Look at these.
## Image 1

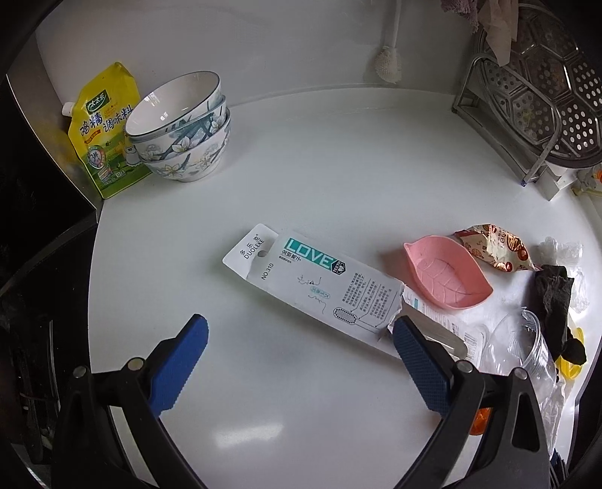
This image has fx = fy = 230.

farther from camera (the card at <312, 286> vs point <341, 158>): point <341, 158>
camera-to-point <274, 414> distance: 5.5 in
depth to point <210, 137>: 7.8 in
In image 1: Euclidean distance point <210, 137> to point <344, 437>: 11.4 in
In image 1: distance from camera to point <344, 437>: 5.1 in
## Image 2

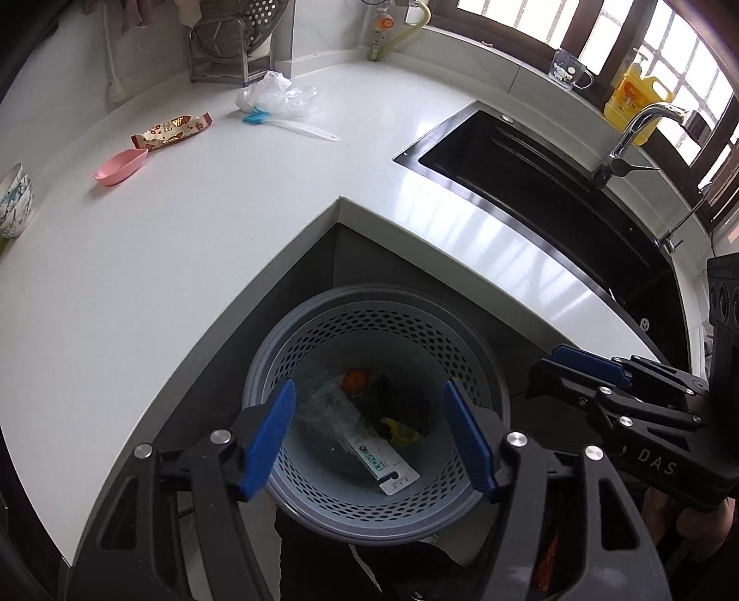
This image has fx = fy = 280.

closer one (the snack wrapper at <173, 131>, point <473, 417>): point <473, 417>
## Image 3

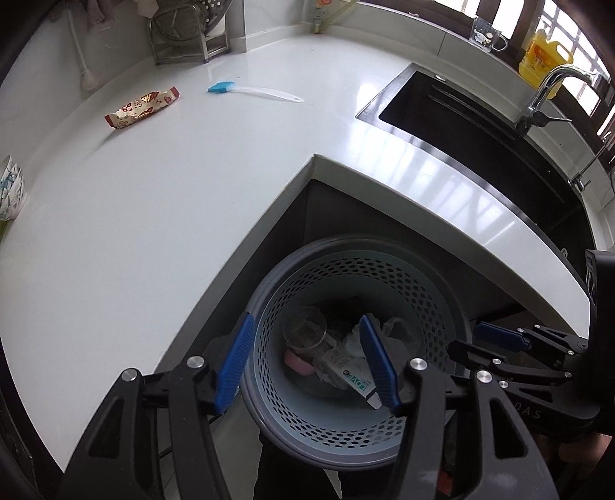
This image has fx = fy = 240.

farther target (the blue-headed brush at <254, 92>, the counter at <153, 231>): the blue-headed brush
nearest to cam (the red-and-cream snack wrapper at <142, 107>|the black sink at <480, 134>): the red-and-cream snack wrapper
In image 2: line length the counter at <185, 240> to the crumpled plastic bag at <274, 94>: 10.5 in
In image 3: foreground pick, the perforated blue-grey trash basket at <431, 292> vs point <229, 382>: point <229, 382>
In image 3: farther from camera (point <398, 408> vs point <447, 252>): point <447, 252>
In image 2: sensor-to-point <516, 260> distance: 10.2 in
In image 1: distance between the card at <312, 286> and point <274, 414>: 4.1 in
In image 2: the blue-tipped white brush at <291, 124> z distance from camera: 12.5 in
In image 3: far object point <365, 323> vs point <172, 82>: point <172, 82>
